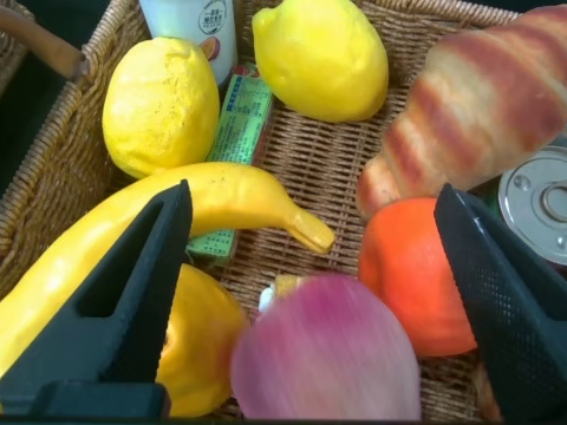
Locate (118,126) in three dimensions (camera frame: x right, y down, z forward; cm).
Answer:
(-8.1, -4.2, 18.9)

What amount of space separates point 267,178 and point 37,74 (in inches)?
8.19

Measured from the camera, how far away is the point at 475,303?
108 millimetres

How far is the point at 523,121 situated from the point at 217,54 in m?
0.162

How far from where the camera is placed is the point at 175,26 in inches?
7.85

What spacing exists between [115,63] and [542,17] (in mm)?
218

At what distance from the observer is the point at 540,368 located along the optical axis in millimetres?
78

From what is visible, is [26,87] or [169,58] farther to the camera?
[26,87]

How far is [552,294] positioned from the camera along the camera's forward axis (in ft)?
0.297

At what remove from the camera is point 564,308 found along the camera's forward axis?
87 millimetres

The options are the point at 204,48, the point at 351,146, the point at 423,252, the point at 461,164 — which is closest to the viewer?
the point at 423,252

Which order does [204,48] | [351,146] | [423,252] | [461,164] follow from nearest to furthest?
[423,252] < [461,164] < [204,48] < [351,146]

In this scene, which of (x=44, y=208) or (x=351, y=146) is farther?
(x=351, y=146)

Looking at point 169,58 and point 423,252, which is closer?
point 423,252

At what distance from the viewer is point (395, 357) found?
0.448 feet

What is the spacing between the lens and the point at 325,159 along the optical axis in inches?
9.61

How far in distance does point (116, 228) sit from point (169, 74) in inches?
3.04

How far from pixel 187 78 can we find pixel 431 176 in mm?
129

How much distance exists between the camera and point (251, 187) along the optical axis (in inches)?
7.25

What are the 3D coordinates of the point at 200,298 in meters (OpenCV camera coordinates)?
(-0.034, 0.035, 0.155)

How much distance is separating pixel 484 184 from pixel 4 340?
236mm

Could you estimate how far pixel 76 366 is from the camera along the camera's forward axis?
2.85 inches

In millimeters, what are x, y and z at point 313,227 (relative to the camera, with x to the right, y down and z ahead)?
(15, 7, 189)
